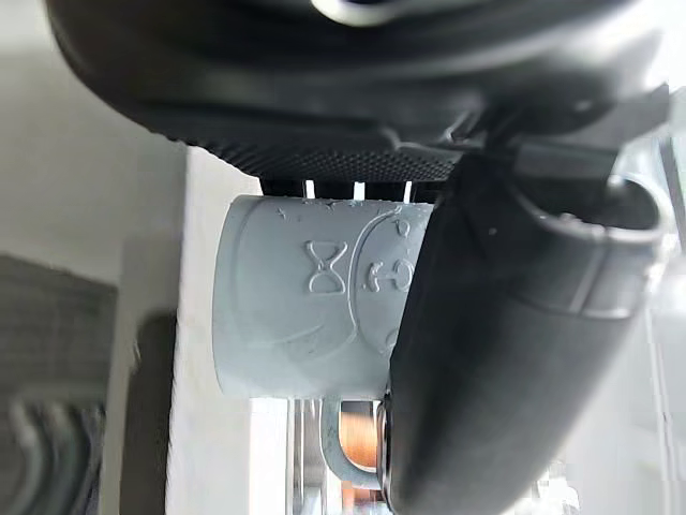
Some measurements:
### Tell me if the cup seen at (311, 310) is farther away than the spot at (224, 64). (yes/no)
Yes.

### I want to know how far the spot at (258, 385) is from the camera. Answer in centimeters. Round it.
9

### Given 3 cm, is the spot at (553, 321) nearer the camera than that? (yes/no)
No.

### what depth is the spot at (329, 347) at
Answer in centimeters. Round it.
8

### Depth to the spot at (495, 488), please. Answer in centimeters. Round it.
6

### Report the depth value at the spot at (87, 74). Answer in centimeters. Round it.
4

